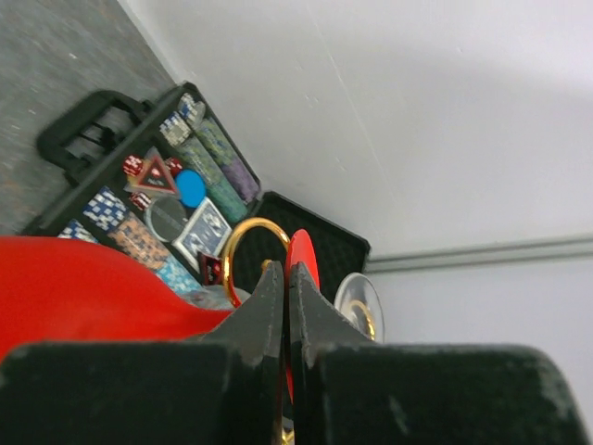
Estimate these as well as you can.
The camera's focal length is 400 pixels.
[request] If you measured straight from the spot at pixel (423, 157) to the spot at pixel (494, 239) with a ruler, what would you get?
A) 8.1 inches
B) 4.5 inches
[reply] A)
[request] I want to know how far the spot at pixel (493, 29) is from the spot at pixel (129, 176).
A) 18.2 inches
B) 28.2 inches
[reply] A)
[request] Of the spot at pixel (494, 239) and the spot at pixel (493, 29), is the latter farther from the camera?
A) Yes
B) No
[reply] B)
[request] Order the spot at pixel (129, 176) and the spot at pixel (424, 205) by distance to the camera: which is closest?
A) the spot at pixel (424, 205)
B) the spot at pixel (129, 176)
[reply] B)
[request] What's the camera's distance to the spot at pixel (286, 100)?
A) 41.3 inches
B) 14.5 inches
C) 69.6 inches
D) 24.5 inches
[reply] D)
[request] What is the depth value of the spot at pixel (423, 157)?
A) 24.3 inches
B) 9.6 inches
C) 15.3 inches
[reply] A)
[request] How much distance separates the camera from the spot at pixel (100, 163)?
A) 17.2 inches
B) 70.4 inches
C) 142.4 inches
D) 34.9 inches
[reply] A)
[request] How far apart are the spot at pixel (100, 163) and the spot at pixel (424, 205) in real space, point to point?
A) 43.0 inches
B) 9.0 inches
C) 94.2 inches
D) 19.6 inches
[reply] D)
